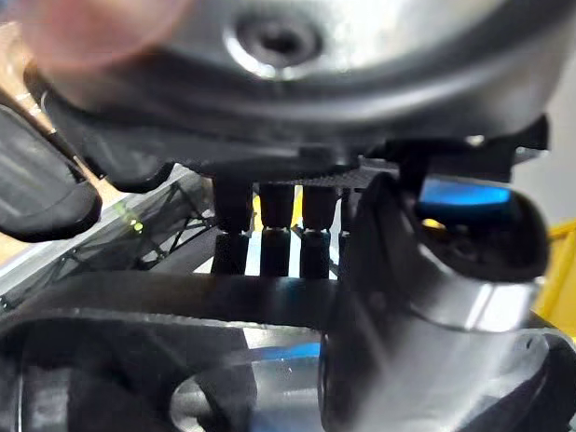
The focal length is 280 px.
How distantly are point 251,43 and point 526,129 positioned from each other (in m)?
0.046

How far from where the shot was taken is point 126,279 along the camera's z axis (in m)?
0.122

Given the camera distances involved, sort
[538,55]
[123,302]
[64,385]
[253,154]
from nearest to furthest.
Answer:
[538,55] → [253,154] → [123,302] → [64,385]

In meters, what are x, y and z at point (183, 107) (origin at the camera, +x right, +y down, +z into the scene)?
(-0.017, -0.018, 0.049)

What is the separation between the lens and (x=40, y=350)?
15.7 centimetres

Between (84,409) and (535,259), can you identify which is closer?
(535,259)

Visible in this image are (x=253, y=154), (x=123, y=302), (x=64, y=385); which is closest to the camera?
(x=253, y=154)

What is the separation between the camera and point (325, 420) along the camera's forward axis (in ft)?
0.252

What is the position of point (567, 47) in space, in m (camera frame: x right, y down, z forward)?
(0.038, -0.023, 0.037)

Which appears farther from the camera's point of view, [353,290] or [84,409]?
[84,409]

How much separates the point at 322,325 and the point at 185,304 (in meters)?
0.054

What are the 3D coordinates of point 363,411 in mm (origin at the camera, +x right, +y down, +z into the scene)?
(18, 46, 62)

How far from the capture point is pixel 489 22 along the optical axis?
0.114ft

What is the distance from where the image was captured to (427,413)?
0.184 ft

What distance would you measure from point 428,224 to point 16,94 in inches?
19.23

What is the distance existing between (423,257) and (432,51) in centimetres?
2.9

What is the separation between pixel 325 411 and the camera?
0.251 feet

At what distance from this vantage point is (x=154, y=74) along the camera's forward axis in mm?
46

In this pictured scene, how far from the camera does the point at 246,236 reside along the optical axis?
0.120 m

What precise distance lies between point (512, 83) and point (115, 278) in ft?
0.473

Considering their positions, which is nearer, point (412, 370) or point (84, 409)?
point (412, 370)

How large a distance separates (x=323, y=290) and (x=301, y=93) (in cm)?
6.5

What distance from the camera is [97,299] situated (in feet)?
0.376
